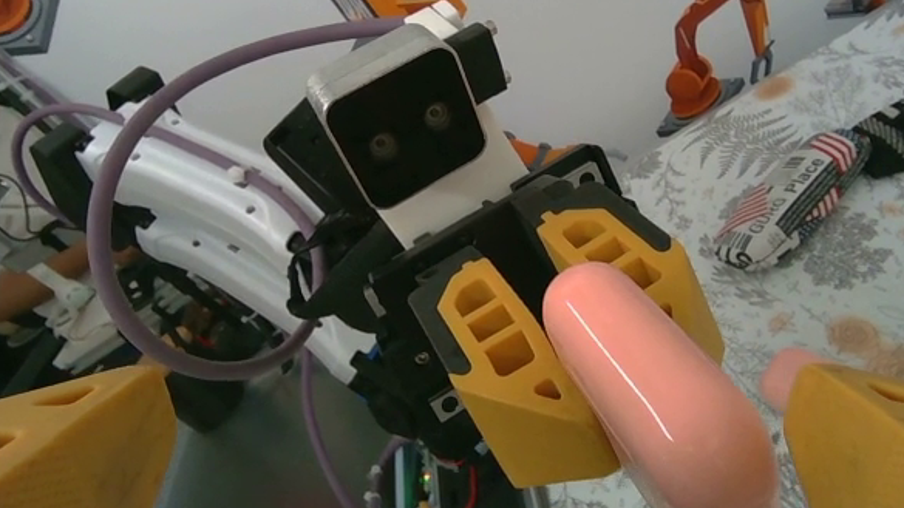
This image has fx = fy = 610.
How should the TCP move, along its own three axes, to reach the case at 660,402?
a. left by 3.0 cm; down by 0.7 cm; forward by 0.6 cm b. right by 3.0 cm; down by 0.7 cm; forward by 0.6 cm
Answer: b. right by 3.0 cm; down by 0.7 cm; forward by 0.6 cm
